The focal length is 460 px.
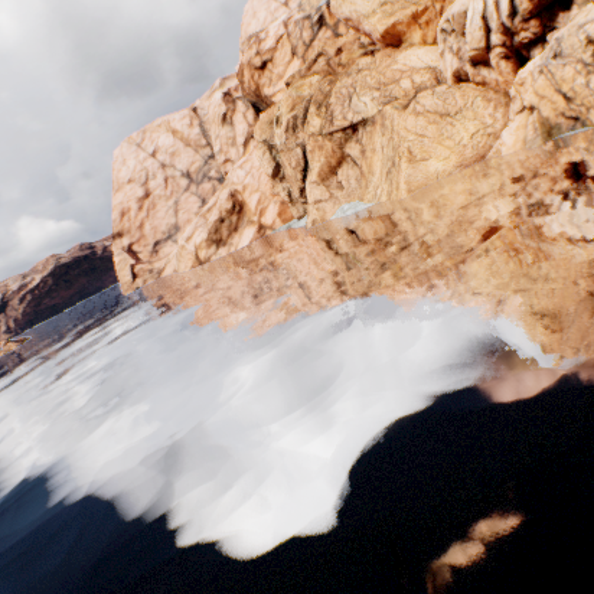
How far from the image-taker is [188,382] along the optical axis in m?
21.0

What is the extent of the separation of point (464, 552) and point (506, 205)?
20.4m

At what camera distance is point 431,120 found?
43036mm

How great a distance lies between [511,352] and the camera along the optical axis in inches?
460

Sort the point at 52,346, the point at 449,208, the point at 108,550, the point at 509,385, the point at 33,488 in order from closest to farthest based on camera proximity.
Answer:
the point at 509,385 → the point at 108,550 → the point at 33,488 → the point at 449,208 → the point at 52,346

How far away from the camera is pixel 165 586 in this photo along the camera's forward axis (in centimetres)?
955

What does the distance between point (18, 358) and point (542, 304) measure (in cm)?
7472

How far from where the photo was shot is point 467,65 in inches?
1659

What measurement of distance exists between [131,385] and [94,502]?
438 inches

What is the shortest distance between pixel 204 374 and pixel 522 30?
37146mm

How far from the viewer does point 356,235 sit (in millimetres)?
34619

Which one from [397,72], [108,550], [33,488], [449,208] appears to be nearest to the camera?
[108,550]

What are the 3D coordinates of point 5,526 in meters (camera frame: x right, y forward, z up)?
(-10.25, 15.75, -8.07)

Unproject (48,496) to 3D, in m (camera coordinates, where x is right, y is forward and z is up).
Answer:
(-9.10, 16.47, -7.31)

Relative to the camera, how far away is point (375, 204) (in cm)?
4444

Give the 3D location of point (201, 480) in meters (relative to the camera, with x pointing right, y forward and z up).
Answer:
(-2.70, 12.75, -5.16)

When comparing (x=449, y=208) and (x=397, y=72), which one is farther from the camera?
(x=397, y=72)

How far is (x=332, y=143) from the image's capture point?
5025 cm

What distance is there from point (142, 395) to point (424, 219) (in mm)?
19523

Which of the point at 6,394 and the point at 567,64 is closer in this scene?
the point at 567,64

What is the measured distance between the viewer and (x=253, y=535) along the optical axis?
32.0 feet

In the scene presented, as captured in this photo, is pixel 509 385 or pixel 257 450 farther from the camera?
pixel 257 450

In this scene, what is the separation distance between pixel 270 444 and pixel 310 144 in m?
43.1
